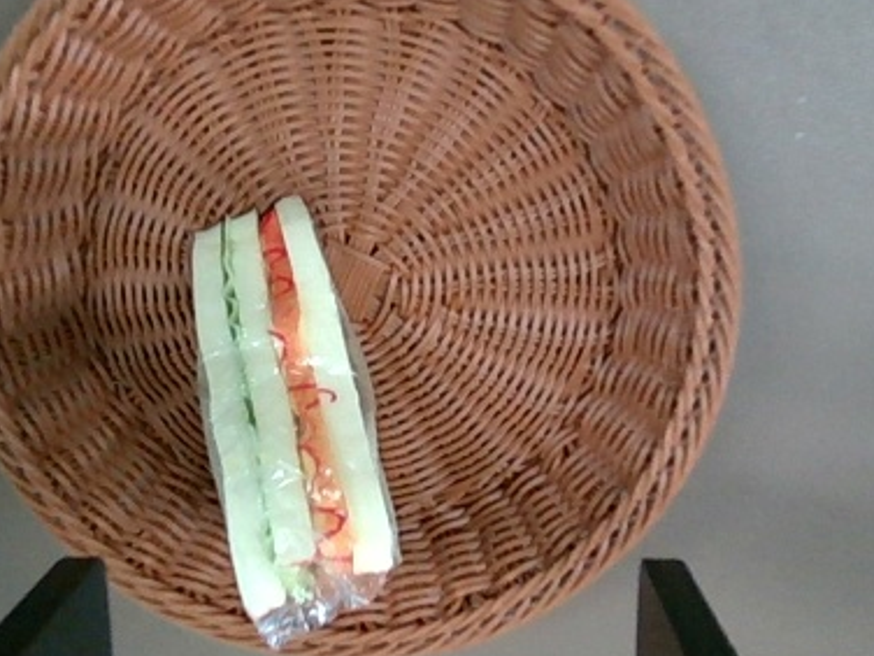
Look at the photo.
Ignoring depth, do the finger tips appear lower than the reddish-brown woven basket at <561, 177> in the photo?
yes
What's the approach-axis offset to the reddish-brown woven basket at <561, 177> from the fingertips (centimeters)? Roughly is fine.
21 centimeters
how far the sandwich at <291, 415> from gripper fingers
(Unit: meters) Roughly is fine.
0.14 meters
